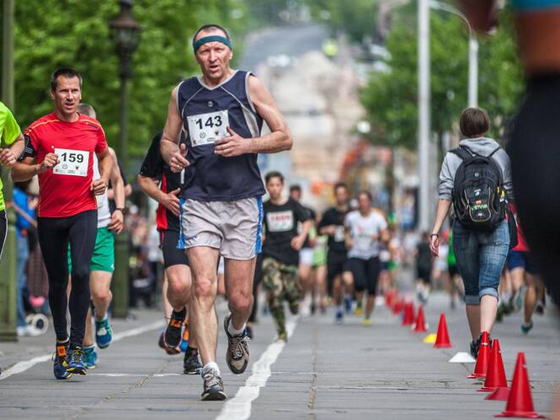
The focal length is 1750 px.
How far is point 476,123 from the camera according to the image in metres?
12.9

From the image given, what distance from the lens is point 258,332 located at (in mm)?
21314

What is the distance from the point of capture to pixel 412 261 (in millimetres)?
79465

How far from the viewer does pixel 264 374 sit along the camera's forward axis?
12.0 m

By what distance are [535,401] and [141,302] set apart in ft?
90.2

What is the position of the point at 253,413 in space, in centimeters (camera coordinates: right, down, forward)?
(-13, 101, 870)

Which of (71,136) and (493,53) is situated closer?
(71,136)

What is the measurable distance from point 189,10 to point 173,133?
3304cm

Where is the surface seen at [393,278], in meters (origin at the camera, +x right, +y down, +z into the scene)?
(3.21, 1.93, 49.57)

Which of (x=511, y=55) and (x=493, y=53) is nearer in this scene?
(x=511, y=55)

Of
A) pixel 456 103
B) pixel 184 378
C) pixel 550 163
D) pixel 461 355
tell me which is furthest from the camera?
pixel 456 103

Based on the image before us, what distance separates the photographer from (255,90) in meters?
10.2

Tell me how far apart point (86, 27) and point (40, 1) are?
525 inches

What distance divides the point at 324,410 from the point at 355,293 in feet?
53.7

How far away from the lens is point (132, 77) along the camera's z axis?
40599 millimetres

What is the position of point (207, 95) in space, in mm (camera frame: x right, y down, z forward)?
(-425, -673, 10244)

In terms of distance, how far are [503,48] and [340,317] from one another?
58.1 feet

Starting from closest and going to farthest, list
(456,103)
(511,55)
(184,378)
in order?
(184,378), (511,55), (456,103)

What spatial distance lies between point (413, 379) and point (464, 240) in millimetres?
1222

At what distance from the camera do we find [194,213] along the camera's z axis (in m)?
10.2

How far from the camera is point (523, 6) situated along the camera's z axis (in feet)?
14.8

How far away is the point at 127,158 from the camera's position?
26.8m

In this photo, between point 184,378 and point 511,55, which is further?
point 511,55
